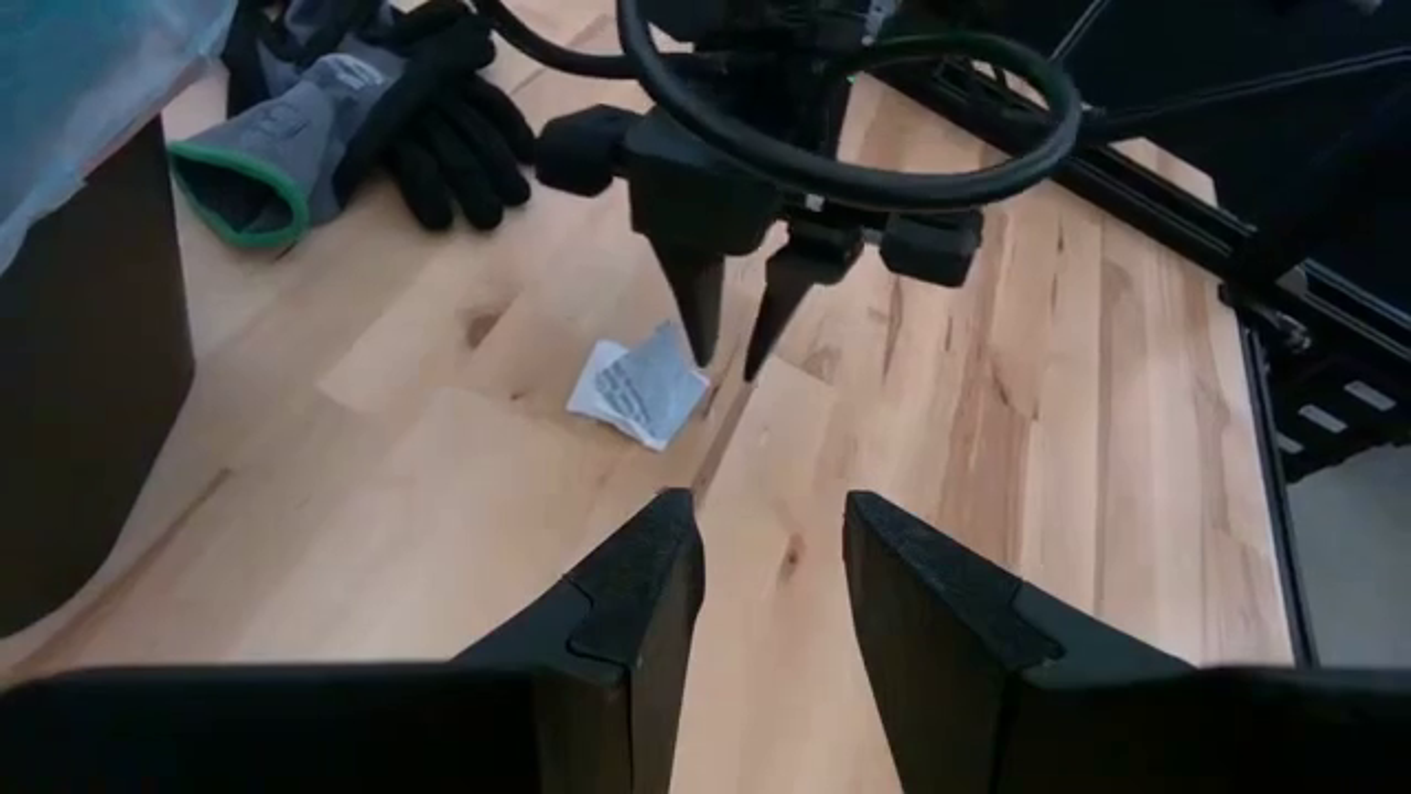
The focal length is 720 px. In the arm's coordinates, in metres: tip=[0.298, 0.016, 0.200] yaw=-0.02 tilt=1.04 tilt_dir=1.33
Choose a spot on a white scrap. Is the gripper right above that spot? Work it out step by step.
White scrap: at (640, 387)
Spot straight below the gripper: (545, 771)
Error right in the picture ≈ 0.020 m
Error up in the picture ≈ 0.174 m
Picture right, in the arm's axes = (cos(yaw), sin(yaw)) = (cos(-0.02), sin(-0.02)) = (1.000, -0.020)
Picture up, in the arm's axes = (-sin(yaw), cos(yaw)) = (0.020, 1.000)
Move = error right × picture right + error up × picture up = 0.020 × (1.000, -0.020) + 0.174 × (0.020, 1.000) = (0.023, 0.174) m
Target = tip + move = (0.298, 0.016) + (0.023, 0.174) = (0.321, 0.190) m
Length of the move = √(0.023² + 0.174²) = 0.176 m
Lined up (within 0.02 m)? 0.176 ≥ 0.02, so no
